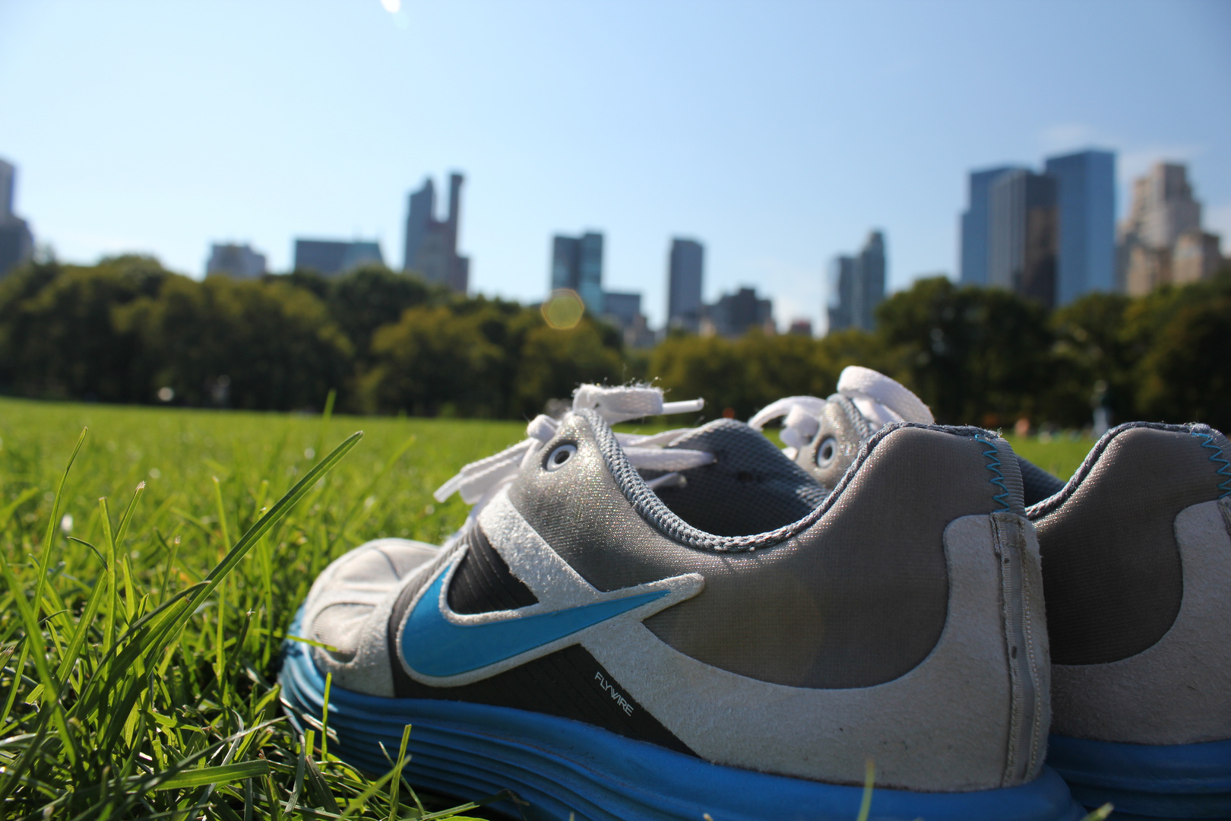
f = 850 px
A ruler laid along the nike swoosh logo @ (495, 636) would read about 93 mm.
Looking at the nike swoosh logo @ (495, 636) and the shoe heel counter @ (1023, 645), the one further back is the nike swoosh logo.
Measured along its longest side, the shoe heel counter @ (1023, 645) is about 71 mm.
